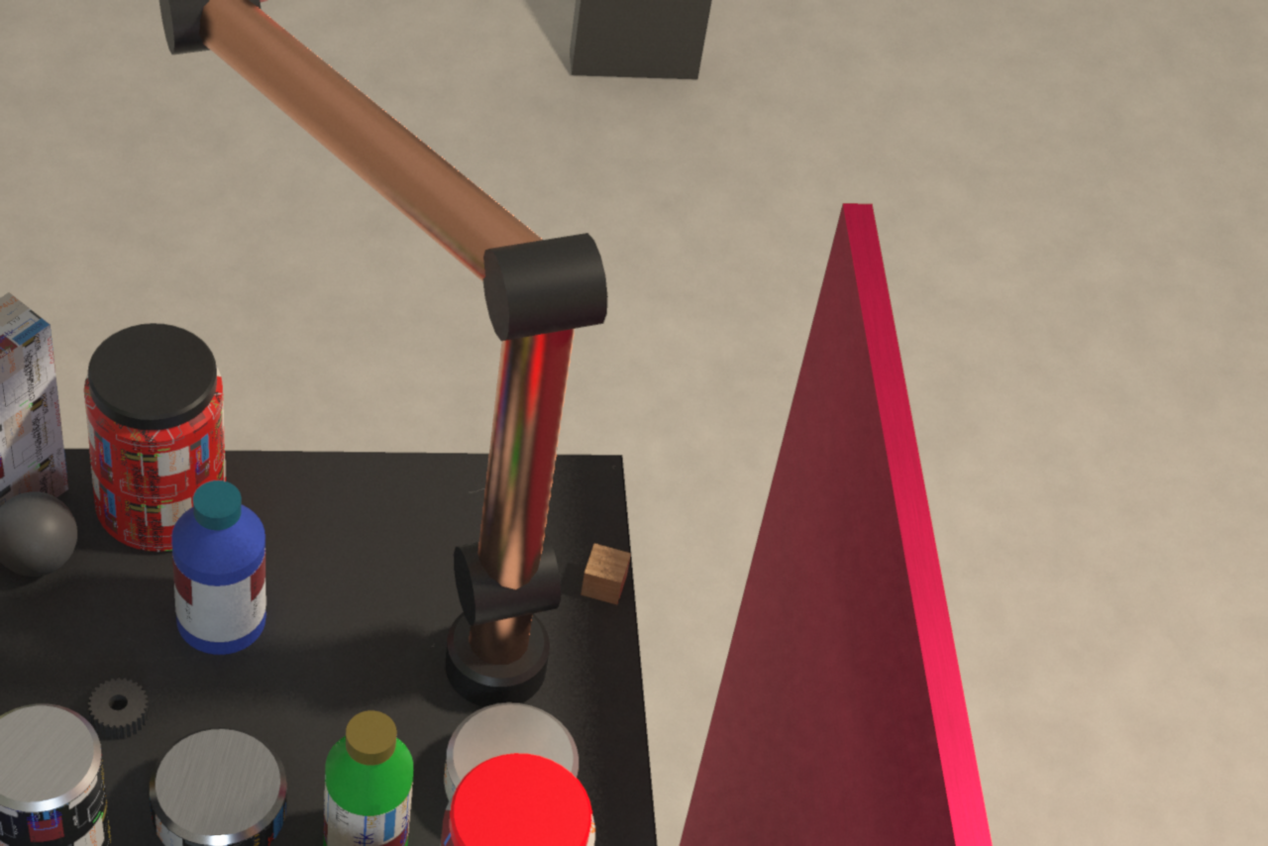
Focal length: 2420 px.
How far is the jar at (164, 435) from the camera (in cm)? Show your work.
Actual size ≈ 8.7 cm
Endpoints: (88, 440), (222, 433)
Size in pixels = √((222 − 88)² + (440 − 433)²) = 134 px
Distance from the camera = focal length × actual size ÷ size in pixels = 2420 × 8.7 ÷ 134 = 157.1 cm
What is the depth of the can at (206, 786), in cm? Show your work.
Actual size ≈ 8.4 cm
Endpoints: (150, 786), (286, 786)
Size in pixels = 286 − 150 = 136 px
Distance from the camera = focal length × actual size ÷ size in pixels = 2420 × 8.4 ÷ 136 = 149.5 cm
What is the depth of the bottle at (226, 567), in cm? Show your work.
Actual size ≈ 5.8 cm
Endpoints: (173, 567), (264, 567)
Size in pixels = 264 − 173 = 91 px
Distance from the camera = focal length × actual size ÷ size in pixels = 2420 × 5.8 ÷ 91 = 154.2 cm
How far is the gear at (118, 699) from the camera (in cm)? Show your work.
Actual size ≈ 4.1 cm
Endpoints: (118, 678), (118, 739)
Size in pixels = 739 − 678 = 61 px
Distance from the camera = focal length × actual size ÷ size in pixels = 2420 × 4.1 ÷ 61 = 162.7 cm
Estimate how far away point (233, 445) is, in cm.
263.6
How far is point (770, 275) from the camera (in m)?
2.887
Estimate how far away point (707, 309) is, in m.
2.841
